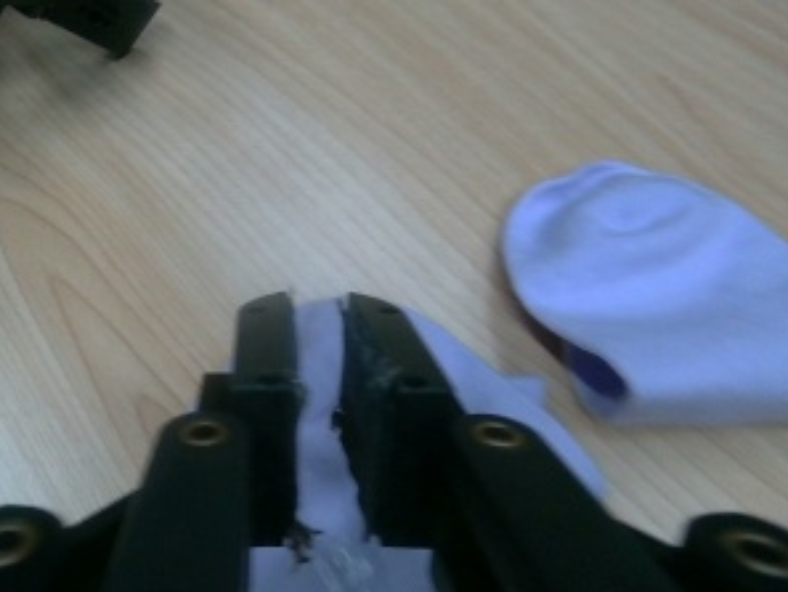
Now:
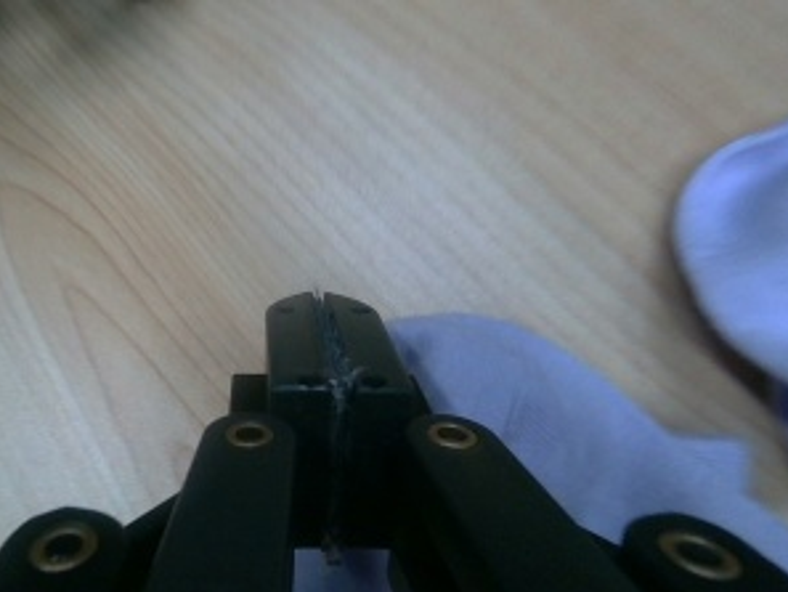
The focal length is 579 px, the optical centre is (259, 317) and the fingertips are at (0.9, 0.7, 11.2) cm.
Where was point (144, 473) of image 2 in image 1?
[115, 418]
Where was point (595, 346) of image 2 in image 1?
[451, 323]
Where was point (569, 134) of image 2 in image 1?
[434, 174]
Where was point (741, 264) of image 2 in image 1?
[541, 264]
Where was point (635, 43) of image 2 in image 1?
[482, 113]
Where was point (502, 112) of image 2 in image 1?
[389, 158]
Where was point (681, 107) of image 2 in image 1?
[511, 159]
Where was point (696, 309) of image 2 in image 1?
[512, 293]
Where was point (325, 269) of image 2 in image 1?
[256, 267]
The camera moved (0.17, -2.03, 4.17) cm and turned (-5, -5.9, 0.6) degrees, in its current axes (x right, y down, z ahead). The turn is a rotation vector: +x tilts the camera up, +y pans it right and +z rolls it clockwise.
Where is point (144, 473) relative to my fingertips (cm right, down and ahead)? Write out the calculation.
Same point in image 1: (115, 418)
Lens distortion: small
Without the rotation = (115, 418) rotated by (5, 5.9, -0.6) degrees = (179, 366)
Disparity in y = 366 - 473 = -107 px
Pixels from centre = 366 - 317 = 49 px
Depth = (focal length × move down - pixels from centre × move ahead) / disparity = (579 × (-2.03) - 49 × 4.17) / (-107) = (-1175.37 - 204.33) / (-107) = -1379.7 / (-107) = 12.9 cm
Right of the camera = (x - centre x) × depth / focal length = (144 - 259) × 12.9 / 579 = -2.6 cm
Down from the camera = (y - centre y) × depth / focal length = (473 - 317) × 12.9 / 579 = 3.5 cm
Offset = (right, down, depth) - fingertips = (-2.6, 3.5, 12.9) - (0.9, 0.7, 11.2) = (-3.5, 2.8, 1.7) cm
Is that point where the fingertips would close? no
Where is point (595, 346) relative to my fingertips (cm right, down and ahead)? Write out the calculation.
Same point in image 1: (451, 323)
Lens distortion: small
Without the rotation = (451, 323) rotated by (5, 5.9, -0.6) degrees = (520, 269)
Disparity in y = 269 - 346 = -77 px
Pixels from centre = 269 - 317 = -48 px
Depth = (focal length × move down - pixels from centre × move ahead) / disparity = (579 × (-2.03) - (-48) × 4.17) / (-77) = (-1175.37 - (-200.16)) / (-77) = -975.21 / (-77) = 12.7 cm
Right of the camera = (x - centre x) × depth / focal length = (595 - 259) × 12.7 / 579 = 7.4 cm
Down from the camera = (y - centre y) × depth / focal length = (346 - 317) × 12.7 / 579 = 0.6 cm
Offset = (right, down, depth) - fingertips = (7.4, 0.6, 12.7) - (0.9, 0.7, 11.2) = (6.5, -0.1, 1.5) cm
Is that point where the fingertips would close? no
